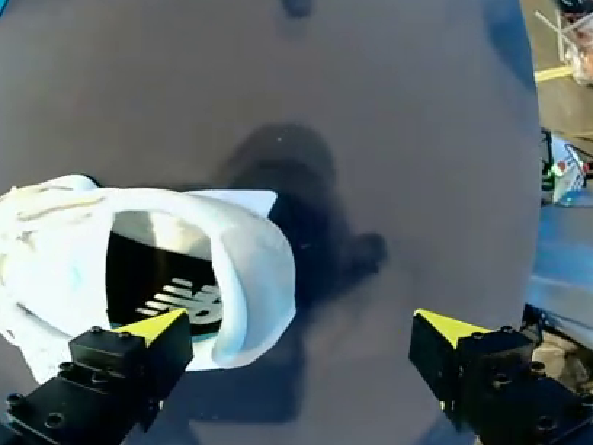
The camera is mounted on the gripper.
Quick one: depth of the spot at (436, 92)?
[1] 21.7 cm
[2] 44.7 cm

[1] 21.7 cm

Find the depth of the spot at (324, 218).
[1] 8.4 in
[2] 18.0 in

[1] 8.4 in

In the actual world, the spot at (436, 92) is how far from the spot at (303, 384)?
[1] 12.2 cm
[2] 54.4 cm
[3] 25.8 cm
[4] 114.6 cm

[3] 25.8 cm

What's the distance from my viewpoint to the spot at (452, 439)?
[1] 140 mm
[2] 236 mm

[2] 236 mm

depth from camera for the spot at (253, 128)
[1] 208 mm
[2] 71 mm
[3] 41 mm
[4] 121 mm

[1] 208 mm

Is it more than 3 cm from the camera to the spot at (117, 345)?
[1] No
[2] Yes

[2] Yes

